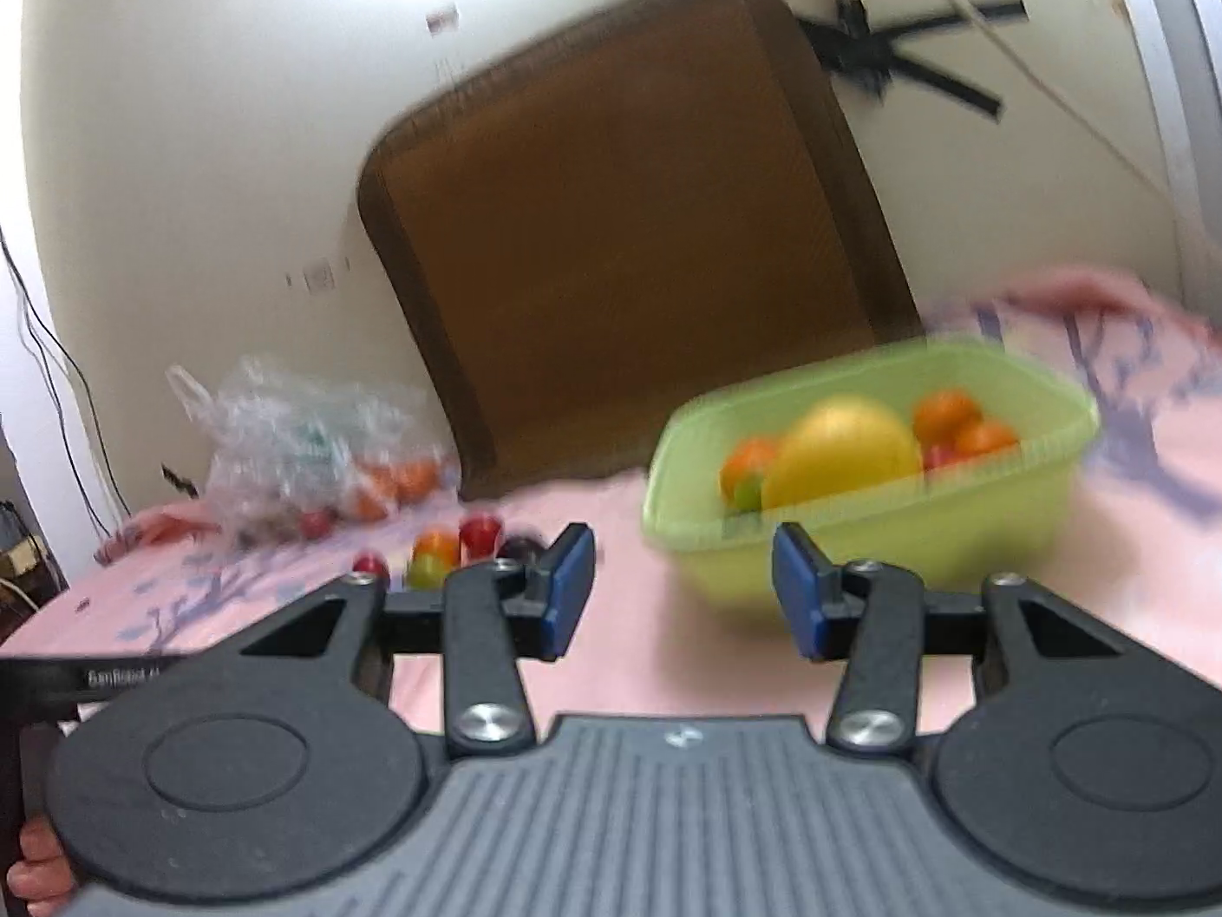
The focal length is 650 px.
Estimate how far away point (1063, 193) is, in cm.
43.9
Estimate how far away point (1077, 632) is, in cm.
6.8
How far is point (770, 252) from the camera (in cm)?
46.6
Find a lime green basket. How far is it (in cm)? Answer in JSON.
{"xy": [956, 527], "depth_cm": 19.7}
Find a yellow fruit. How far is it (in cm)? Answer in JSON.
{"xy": [850, 444], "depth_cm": 22.9}
